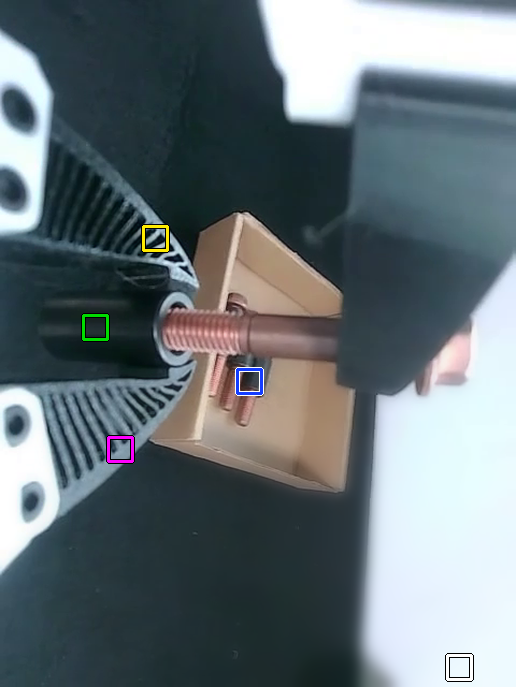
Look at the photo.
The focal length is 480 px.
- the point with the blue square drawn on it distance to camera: 34.7 centimeters
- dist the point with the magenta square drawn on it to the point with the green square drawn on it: 3.5 centimeters
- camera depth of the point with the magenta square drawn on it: 9.9 centimeters
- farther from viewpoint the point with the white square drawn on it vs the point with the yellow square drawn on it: The point with the white square drawn on it
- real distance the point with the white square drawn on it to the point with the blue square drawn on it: 28.0 centimeters
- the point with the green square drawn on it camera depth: 11.9 centimeters
